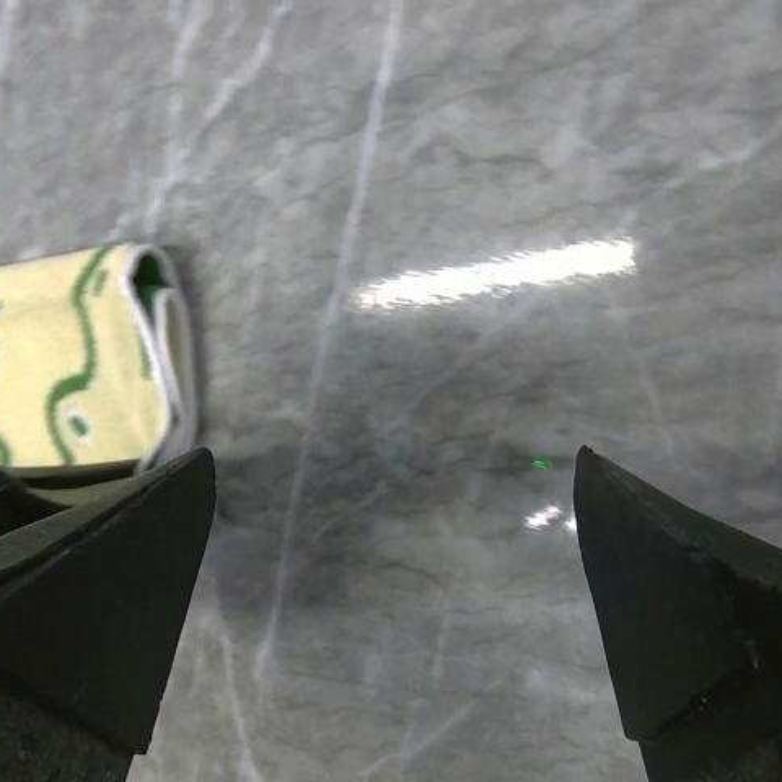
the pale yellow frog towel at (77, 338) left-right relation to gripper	left
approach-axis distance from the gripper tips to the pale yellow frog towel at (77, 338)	123 millimetres
